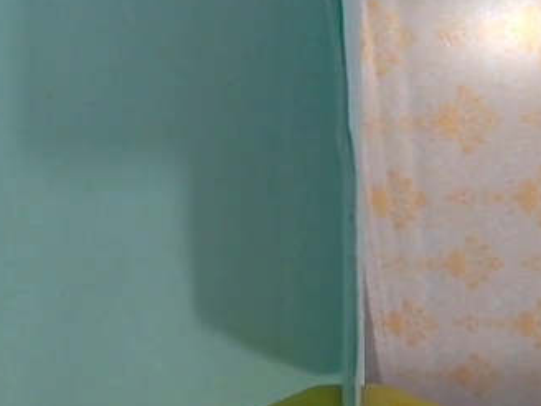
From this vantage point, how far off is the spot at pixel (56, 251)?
I'd estimate 0.140 meters.
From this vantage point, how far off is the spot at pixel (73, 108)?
I'd estimate 0.138 meters.
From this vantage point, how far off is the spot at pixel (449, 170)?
I'd estimate 0.519 meters.
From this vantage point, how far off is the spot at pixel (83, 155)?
I'd estimate 0.138 meters.
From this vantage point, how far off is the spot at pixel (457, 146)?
I'd estimate 0.505 meters.
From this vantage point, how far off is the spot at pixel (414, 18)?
I'd estimate 0.459 meters.
